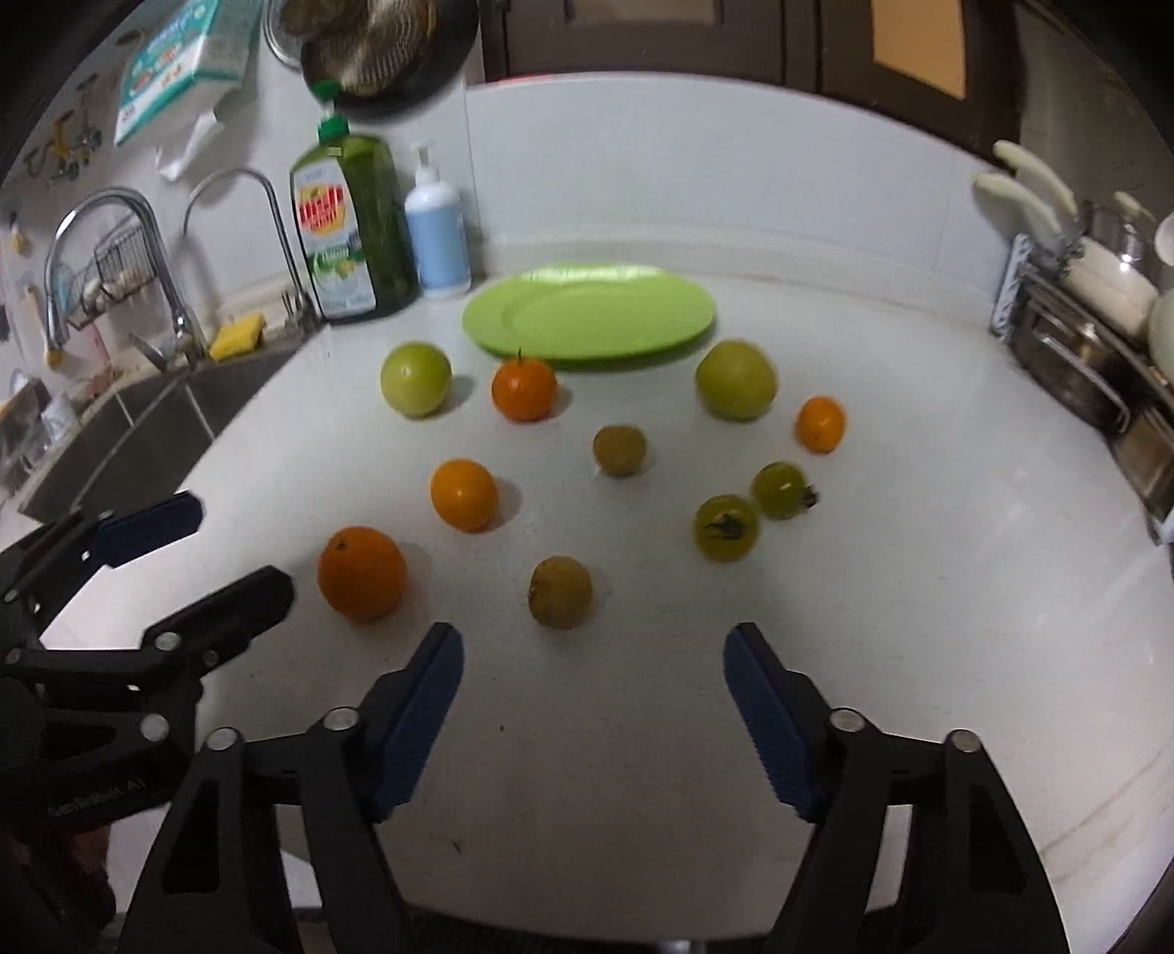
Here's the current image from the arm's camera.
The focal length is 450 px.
Depth estimate for the brown fruit, please. [mm] Roughly is fine. Digits only. 167
Width of the brown fruit greater than 12 millimeters? yes
Let me know the depth of the empty green plate. [mm] Roughly is fine. Digits only. 386
What's the distance from my viewpoint to the large orange? [mm] Roughly is fine. Digits only. 166
